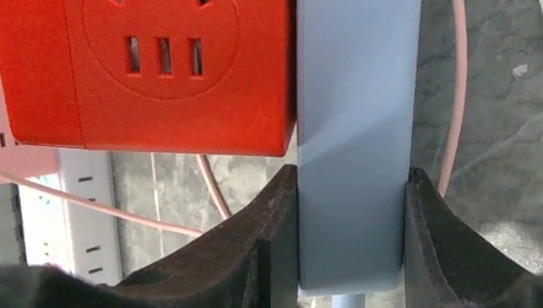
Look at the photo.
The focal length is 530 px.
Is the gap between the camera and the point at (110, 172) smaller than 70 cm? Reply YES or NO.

YES.

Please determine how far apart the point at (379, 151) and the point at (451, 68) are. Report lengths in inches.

1.7 in.

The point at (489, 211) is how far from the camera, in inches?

5.6 in.

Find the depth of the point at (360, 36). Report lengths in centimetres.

11.2 cm.

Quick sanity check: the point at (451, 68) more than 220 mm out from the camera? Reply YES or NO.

NO.

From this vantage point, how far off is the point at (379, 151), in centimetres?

12.2 cm.

